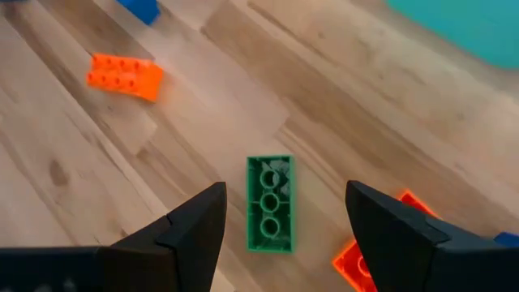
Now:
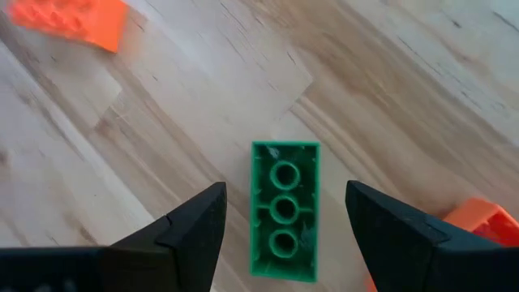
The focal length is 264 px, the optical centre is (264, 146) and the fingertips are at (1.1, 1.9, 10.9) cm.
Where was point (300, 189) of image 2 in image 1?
[280, 188]
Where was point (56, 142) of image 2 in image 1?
[107, 167]
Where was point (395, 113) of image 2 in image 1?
[345, 134]
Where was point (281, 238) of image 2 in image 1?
[268, 224]
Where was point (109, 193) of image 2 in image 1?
[145, 203]
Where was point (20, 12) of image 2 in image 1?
[93, 78]
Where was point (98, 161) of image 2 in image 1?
[137, 179]
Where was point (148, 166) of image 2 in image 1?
[175, 182]
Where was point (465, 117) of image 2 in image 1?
[393, 136]
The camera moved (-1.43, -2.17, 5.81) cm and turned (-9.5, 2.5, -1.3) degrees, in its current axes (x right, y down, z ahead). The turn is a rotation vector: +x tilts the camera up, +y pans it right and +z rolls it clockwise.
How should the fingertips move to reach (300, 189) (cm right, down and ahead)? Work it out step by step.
Match in image 1: (280, 188)
Lens distortion: small
Without the rotation = (280, 188) rotated by (9.5, -2.5, 1.3) degrees = (268, 144)
Shift in y = 144 − 189 = -45 px
Pixels from centre = 144 − 146 = -2 px
Depth = (focal length × move down − pixels from centre × move ahead) ÷ shift = (264 × (-2.17) − (-2) × 5.81) ÷ (-45) = (-572.88 − (-11.62)) ÷ (-45) = -561.26 ÷ (-45) = 12.5 cm
Right of the camera = (x − centre x) × depth ÷ focal length = (300 − 264) × 12.5 ÷ 264 = 1.7 cm
Down from the camera = (y − centre y) × depth ÷ focal length = (189 − 146) × 12.5 ÷ 264 = 2.0 cm
Offset = (right, down, depth) − fingertips = (1.7, 2.0, 12.5) − (1.1, 1.9, 10.9) = (0.6, 0.1, 1.6) cm
Between the fingers? maybe
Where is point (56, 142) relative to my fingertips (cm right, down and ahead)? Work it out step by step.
Match in image 1: (107, 167)
Lens distortion: small
Without the rotation = (107, 167) rotated by (9.5, -2.5, 1.3) degrees = (91, 119)
Shift in x = 91 − 56 = 35 px
Pixels from centre = 91 − 264 = -173 px
Depth = (focal length × move right − pixels from centre × move ahead) ÷ shift = (264 × (-1.43) − (-173) × 5.81) ÷ 35 = (-377.52 − (-1005.13)) ÷ 35 = 627.61 ÷ 35 = 17.9 cm
Right of the camera ≈ -14.3 cm
Down from the camera ≈ -0.3 cm
Offset = (right, down, depth) − fingertips = (-14.3, -0.3, 17.9) − (1.1, 1.9, 10.9) = (-15.4, -2.2, 7.0) cm
Between the fingers? no
